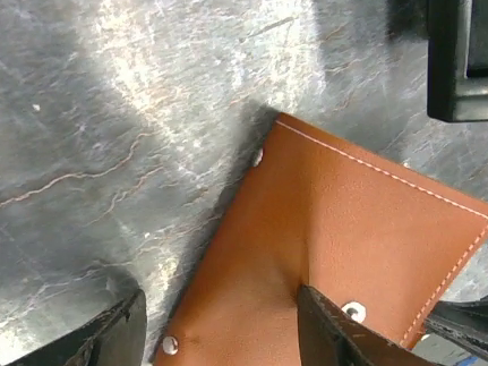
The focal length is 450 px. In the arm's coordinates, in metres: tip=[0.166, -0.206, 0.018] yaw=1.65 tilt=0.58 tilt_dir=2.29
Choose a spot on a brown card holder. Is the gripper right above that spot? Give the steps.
Brown card holder: at (332, 216)
Spot straight below the gripper: (212, 292)
Gap right in the image ~ 0.037 m
Gap up in the image ~ 0.026 m
Image right, in the arm's axes = (cos(yaw), sin(yaw)) = (cos(1.65), sin(1.65)) = (-0.079, 0.997)
Image up, in the arm's axes = (-sin(yaw), cos(yaw)) = (-0.997, -0.079)
Move = gap right * image right + gap up * image up = 0.037 * (-0.079, 0.997) + 0.026 * (-0.997, -0.079) = (-0.029, 0.035) m
Target = tip + move = (0.166, -0.206) + (-0.029, 0.035) = (0.137, -0.171) m
Length of the move = sqrt((-0.029)**2 + 0.035**2) = 0.045 m
Lined up (within 0.02 m)? 0.045 >= 0.02, so no
